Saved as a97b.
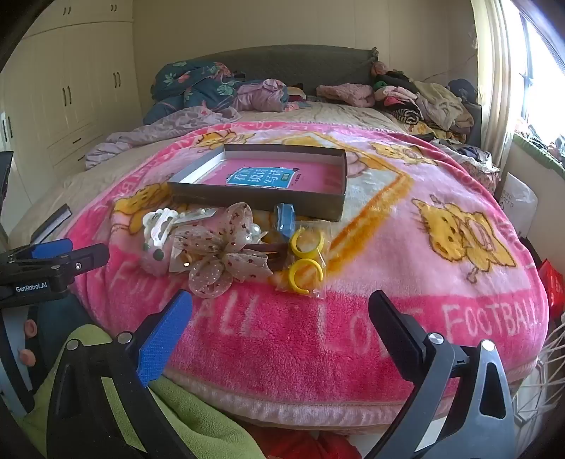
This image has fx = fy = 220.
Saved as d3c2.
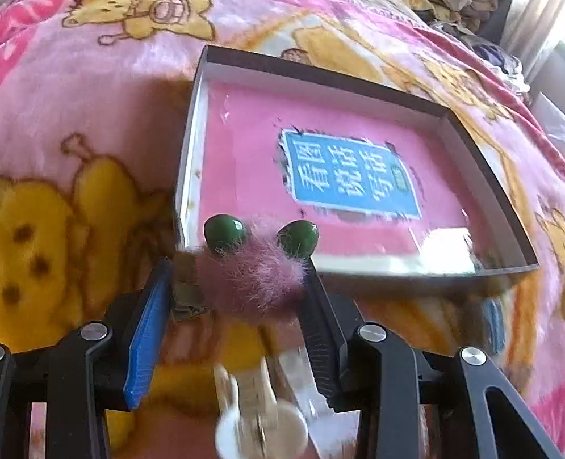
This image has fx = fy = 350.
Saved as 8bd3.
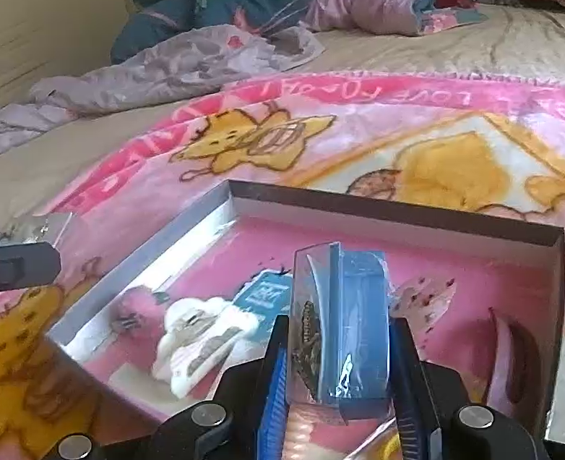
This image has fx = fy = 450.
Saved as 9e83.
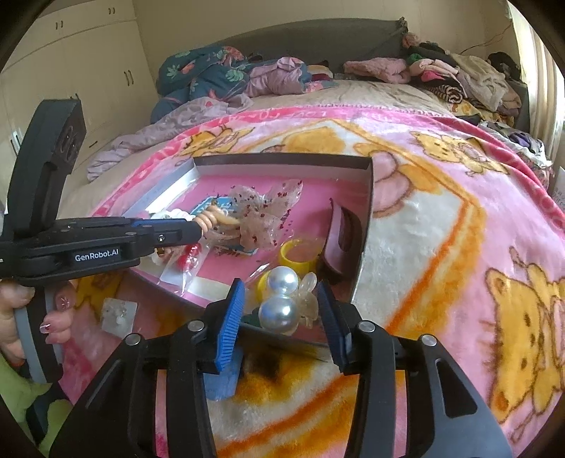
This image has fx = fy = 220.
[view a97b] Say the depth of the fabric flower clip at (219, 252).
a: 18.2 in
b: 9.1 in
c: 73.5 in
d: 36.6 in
b
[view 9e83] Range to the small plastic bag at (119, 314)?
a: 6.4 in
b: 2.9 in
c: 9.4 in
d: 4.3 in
a
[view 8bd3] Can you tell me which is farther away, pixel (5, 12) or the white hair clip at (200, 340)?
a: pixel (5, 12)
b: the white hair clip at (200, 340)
a
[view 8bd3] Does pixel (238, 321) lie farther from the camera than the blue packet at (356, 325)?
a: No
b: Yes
b
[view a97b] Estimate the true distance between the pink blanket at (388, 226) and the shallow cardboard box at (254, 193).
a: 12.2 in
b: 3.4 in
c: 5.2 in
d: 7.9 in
d
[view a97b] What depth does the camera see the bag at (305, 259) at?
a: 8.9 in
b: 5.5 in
a
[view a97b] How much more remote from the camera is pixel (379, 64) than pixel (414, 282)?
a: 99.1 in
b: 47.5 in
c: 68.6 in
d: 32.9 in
b
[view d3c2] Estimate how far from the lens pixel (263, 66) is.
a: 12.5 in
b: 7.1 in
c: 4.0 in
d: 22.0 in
a
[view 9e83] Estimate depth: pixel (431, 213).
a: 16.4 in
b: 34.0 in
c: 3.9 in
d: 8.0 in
d
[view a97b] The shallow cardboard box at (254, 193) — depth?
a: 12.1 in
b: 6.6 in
a
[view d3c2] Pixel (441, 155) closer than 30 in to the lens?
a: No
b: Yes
b
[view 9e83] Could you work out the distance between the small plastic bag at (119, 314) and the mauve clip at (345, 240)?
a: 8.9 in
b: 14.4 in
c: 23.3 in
a
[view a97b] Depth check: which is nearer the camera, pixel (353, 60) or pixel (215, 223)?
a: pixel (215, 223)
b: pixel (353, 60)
a
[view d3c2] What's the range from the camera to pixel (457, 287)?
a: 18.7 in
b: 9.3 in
b
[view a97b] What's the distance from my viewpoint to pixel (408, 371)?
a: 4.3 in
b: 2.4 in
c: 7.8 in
b
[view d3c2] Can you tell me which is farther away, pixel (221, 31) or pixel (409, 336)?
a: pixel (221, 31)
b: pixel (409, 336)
a
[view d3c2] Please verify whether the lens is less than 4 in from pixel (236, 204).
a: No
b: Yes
a
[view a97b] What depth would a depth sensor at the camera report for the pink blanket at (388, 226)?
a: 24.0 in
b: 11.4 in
b
